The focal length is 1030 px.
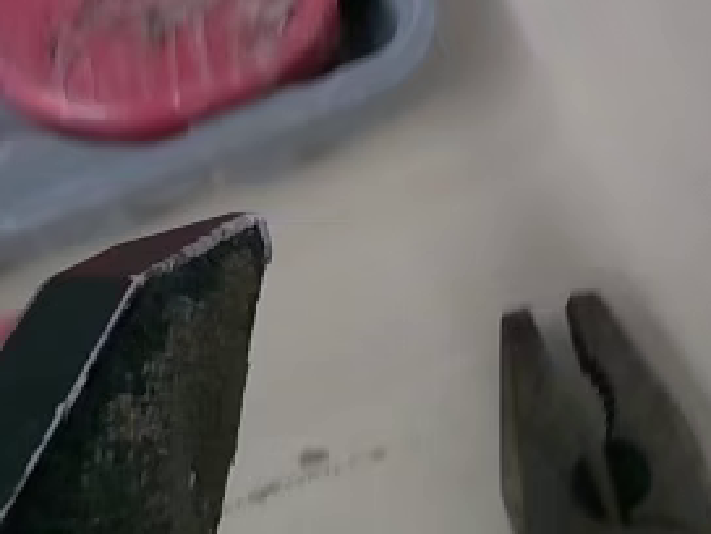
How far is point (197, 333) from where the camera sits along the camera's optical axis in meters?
0.084

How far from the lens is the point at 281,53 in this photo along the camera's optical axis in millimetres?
158

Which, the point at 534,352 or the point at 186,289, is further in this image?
the point at 534,352

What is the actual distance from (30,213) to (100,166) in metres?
0.012

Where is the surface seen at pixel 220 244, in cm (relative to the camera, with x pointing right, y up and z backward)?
(-1.1, 0.2, -9.1)

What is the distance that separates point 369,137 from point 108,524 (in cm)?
10.9

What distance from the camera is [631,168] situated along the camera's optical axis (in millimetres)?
166

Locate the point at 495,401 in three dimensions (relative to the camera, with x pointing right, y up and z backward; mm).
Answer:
(21, -20, -156)

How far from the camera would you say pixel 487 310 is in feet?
0.525

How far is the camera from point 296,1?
0.528ft

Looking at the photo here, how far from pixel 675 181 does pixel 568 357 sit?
0.036 meters

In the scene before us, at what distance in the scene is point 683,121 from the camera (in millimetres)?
169

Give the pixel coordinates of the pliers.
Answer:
(618,509)

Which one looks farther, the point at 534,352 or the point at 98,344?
the point at 534,352

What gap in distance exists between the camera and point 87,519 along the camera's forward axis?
0.219 ft

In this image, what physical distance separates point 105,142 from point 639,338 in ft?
0.284

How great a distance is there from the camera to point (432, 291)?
0.161 m
